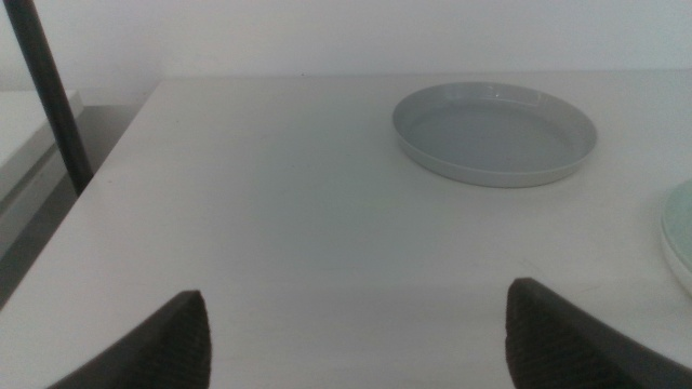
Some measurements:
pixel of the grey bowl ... (494,132)
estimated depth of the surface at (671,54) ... 24 inches
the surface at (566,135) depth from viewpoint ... 19 inches
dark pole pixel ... (49,97)
